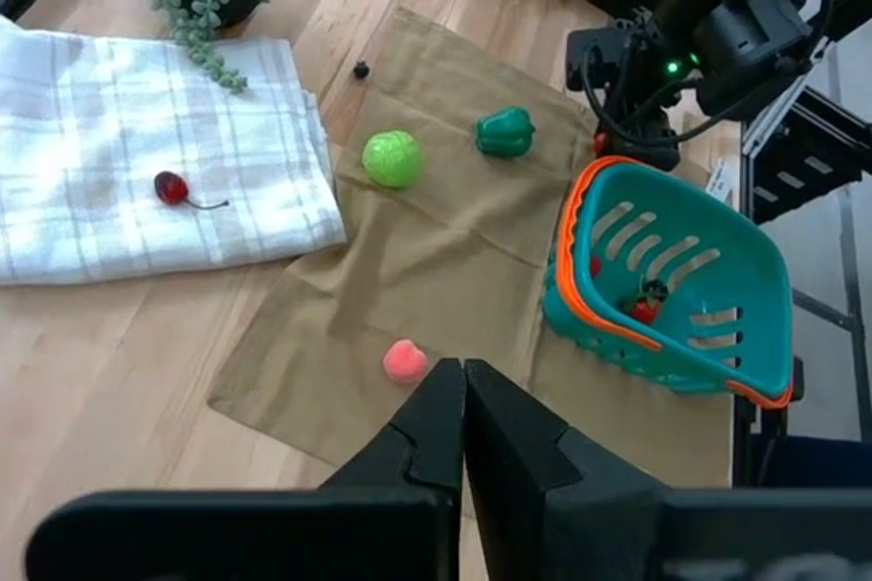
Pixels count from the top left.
To shift the view from the red cherry at pixel (170, 184) toward the green pepper at pixel (504, 128), should the camera pan left or right? right
Which of the red cherry at pixel (170, 184) or the green pepper at pixel (504, 128) would come nearer the other if slid leftward in the camera's view? the green pepper
If a marble started at the white cloth at pixel (84, 113) and rolled straight toward the right edge of the photo, would it cross the photo's centre line? yes
